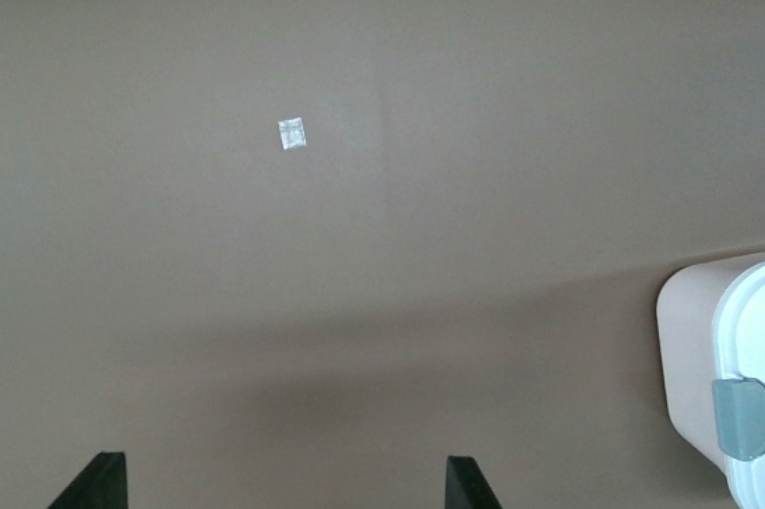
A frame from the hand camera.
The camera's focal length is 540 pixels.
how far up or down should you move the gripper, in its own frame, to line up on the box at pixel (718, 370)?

5 cm down

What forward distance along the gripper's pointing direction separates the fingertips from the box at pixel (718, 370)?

26 cm

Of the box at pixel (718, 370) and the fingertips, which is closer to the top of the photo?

The box at pixel (718, 370)

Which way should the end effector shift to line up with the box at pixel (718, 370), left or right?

Right

